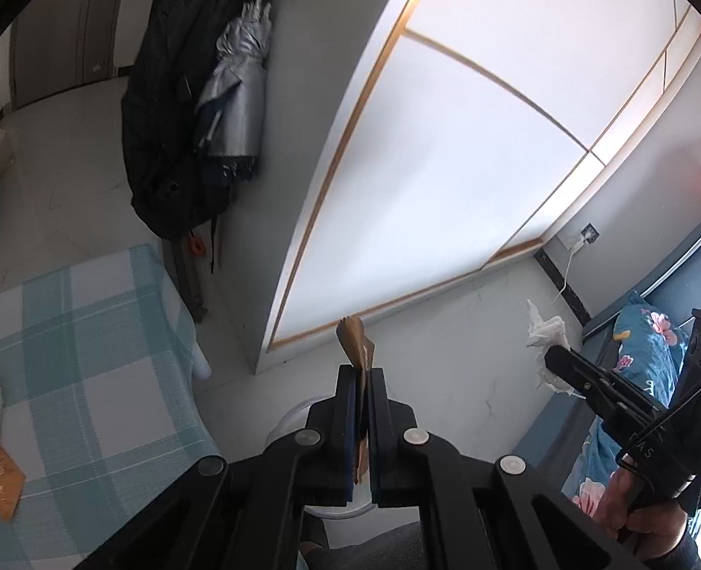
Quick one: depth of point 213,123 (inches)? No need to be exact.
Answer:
11 in
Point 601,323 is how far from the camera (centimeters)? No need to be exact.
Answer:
114 cm
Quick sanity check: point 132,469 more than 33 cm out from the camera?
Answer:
no
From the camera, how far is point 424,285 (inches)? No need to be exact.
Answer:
31 in
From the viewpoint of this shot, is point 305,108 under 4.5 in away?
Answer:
no
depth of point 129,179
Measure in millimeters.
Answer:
343 mm
